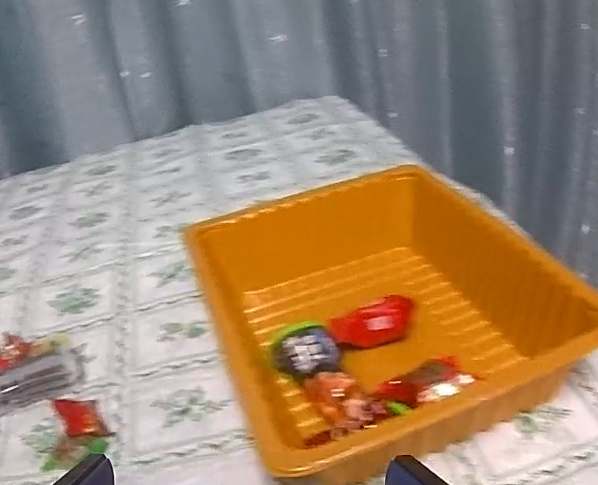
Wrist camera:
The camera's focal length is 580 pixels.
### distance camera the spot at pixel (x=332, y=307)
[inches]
The camera is 18.3 in from the spot at pixel (x=332, y=307).

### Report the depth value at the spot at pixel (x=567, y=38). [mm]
Somewhere near 1116 mm.

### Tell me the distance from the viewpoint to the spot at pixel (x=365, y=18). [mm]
1011 mm, roughly.

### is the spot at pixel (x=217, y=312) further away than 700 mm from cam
No.

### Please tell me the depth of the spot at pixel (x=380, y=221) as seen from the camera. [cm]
It's roughly 51.6 cm from the lens.

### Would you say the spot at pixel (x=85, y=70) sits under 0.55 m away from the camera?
No.

